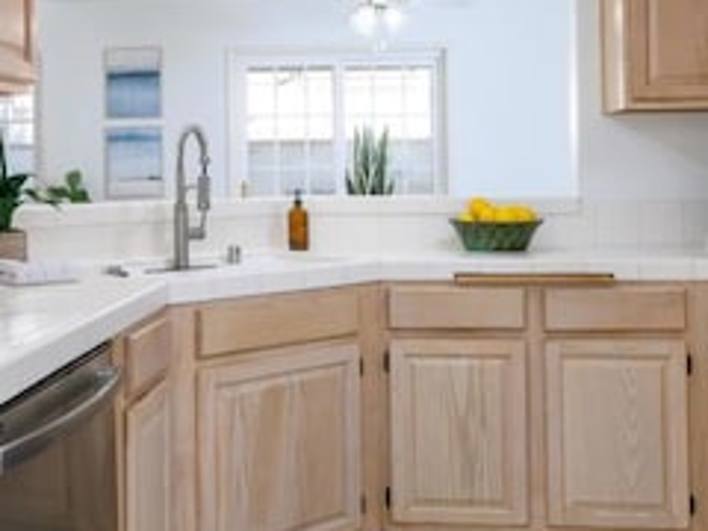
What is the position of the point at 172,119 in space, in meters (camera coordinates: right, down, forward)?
(-1.25, -1.01, 6.38)

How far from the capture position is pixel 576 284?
2.67 m

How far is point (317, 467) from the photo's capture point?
2.57 m

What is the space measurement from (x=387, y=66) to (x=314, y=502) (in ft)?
14.4

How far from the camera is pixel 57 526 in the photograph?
4.71 feet

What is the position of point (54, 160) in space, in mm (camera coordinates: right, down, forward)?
(-2078, -729, 6416)

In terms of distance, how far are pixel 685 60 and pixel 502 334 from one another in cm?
99

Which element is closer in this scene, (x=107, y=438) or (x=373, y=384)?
(x=107, y=438)

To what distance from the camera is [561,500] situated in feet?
8.91

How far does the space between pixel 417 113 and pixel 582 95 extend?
3.41 m

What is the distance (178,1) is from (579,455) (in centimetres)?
463

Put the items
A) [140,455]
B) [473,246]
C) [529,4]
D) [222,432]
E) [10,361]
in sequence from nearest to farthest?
1. [10,361]
2. [140,455]
3. [222,432]
4. [473,246]
5. [529,4]

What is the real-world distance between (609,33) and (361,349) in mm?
1296

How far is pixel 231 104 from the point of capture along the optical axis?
6.37m

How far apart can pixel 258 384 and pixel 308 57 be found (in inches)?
171

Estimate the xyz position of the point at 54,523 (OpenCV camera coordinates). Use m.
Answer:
(-0.45, 0.38, 1.42)

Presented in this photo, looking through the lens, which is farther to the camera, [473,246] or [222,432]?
[473,246]

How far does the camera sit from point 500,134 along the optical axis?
647 cm

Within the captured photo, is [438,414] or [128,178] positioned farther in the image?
[128,178]

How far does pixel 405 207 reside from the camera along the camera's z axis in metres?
3.18

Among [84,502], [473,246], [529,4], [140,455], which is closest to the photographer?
[84,502]

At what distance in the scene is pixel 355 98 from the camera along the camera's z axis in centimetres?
646

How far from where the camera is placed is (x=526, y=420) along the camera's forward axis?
8.91 feet
